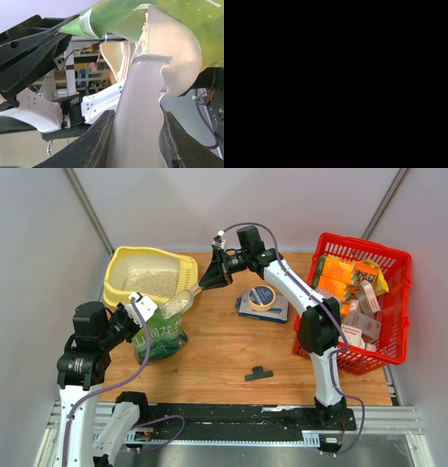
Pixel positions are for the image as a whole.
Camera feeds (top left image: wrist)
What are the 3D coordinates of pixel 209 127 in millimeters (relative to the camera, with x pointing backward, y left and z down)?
(-613, -221, 100)

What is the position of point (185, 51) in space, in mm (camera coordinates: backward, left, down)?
(-171, -46, -20)

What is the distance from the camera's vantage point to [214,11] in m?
0.219

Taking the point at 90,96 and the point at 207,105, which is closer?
the point at 207,105

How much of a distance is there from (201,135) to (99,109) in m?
0.253

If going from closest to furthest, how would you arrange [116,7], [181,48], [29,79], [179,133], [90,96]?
1. [179,133]
2. [181,48]
3. [116,7]
4. [29,79]
5. [90,96]

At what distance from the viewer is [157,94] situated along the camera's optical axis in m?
0.137

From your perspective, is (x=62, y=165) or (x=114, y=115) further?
(x=114, y=115)

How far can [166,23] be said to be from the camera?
174 millimetres

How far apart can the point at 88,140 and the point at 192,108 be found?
63.8 cm

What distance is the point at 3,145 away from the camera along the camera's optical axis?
3.745 metres

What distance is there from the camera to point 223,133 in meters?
0.555

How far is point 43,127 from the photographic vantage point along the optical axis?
2.119 ft

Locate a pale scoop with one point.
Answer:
(150, 75)

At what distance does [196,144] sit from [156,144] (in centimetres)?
2.2

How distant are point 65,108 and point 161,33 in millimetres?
552

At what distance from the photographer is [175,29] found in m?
0.173

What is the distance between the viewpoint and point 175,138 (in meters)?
0.096
